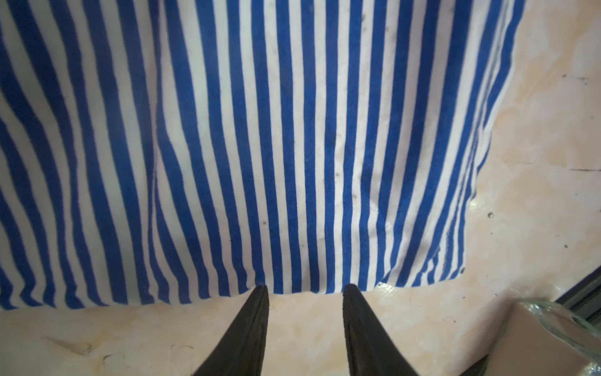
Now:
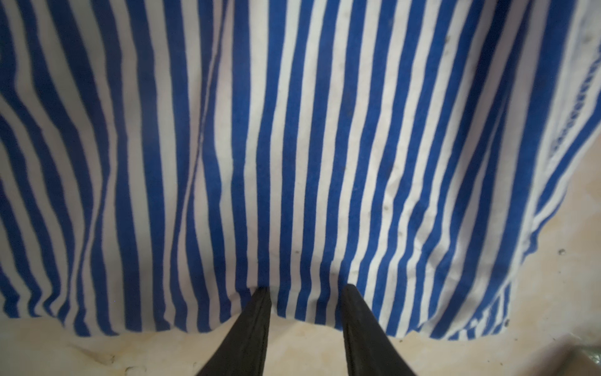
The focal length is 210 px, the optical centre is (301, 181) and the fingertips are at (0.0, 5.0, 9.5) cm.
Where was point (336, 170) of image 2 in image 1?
[286, 145]
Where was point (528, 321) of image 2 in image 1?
[472, 279]
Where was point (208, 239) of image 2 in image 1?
[176, 219]
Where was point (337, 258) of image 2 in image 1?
[301, 225]
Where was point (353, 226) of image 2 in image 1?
[310, 193]
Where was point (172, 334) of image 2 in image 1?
[149, 318]
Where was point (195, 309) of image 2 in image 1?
[175, 286]
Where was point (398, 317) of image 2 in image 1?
[366, 273]
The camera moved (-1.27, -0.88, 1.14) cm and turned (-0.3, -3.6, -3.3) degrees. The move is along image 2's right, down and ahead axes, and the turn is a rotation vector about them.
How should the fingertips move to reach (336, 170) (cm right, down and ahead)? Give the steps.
Match in image 1: (286, 145)
Lens distortion: small
With the camera's turn undone = (286, 145) rotated by (0.3, 3.6, 3.3) degrees = (301, 144)
Parallax in x = 301 - 336 = -35 px
Pixels from centre = 301 - 301 = 0 px
Depth = (focal length * move right - pixels from centre * move ahead) / parallax = (210 * (-1.27) - 0 * 1.14) / (-35) = (-266.7 - 0) / (-35) = -266.7 / (-35) = 7.6 cm
Right of the camera = (x - centre x) * depth / focal length = (336 - 301) * 7.6 / 210 = 1.3 cm
Down from the camera = (y - centre y) * depth / focal length = (170 - 181) * 7.6 / 210 = -0.4 cm
From the fingertips = (right, down, depth) - fingertips = (1.3, -0.4, 7.6) - (0.0, 5.0, 9.5) = (1.3, -5.4, -1.9) cm
Between the fingers? no
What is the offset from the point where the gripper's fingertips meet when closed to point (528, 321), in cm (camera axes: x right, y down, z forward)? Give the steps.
Match in image 1: (472, 279)
Lens distortion: small
With the camera's turn undone = (472, 279) rotated by (0.3, 3.6, 3.3) degrees = (488, 294)
Parallax in x = 488 - 528 = -40 px
Pixels from centre = 488 - 301 = 187 px
Depth = (focal length * move right - pixels from centre * move ahead) / parallax = (210 * (-1.27) - 187 * 1.14) / (-40) = (-266.7 - 213.18) / (-40) = -479.88 / (-40) = 12.0 cm
Right of the camera ~ 13.0 cm
Down from the camera ~ 7.5 cm
From the fingertips = (right, down, depth) - fingertips = (13.0, 7.5, 12.0) - (0.0, 5.0, 9.5) = (13.0, 2.5, 2.5) cm
Between the fingers? no
